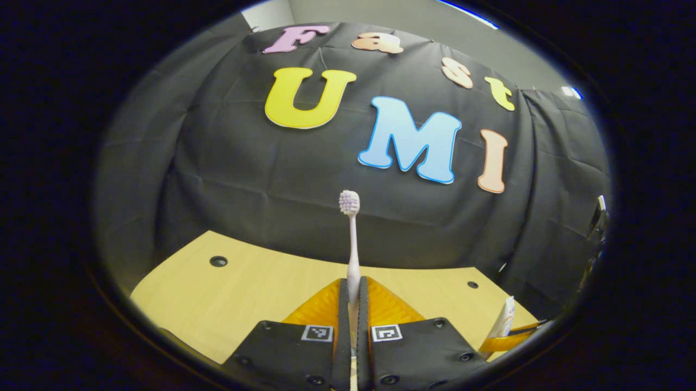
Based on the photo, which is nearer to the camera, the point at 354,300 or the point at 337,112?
the point at 354,300

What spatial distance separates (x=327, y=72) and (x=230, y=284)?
85.9 cm

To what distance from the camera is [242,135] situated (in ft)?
1.75

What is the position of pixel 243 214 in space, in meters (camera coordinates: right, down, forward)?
(-0.410, 0.064, 0.587)

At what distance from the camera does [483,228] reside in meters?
0.66

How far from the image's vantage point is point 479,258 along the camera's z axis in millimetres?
694

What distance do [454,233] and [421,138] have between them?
47.4 cm

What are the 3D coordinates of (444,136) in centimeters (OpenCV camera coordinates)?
(37.3, -27.9, 56.2)

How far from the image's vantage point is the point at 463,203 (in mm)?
624

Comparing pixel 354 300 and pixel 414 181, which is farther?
pixel 414 181

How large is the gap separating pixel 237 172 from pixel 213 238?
0.30 metres

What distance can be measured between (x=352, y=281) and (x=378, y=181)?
0.51m

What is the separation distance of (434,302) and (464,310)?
0.366 ft

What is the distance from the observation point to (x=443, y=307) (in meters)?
0.35

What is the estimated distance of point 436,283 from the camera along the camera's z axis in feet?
1.63

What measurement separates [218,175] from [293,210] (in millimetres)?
360

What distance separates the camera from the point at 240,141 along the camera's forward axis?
536 millimetres

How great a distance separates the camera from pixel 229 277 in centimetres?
33.3

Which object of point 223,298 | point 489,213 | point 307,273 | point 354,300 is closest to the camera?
point 354,300

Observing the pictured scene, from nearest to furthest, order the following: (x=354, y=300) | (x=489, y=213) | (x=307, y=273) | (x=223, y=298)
(x=354, y=300) < (x=223, y=298) < (x=307, y=273) < (x=489, y=213)

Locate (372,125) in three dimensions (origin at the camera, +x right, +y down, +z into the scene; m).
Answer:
(0.085, -0.304, 0.568)

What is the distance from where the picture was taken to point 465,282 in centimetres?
50.6

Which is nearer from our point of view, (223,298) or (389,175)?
(223,298)
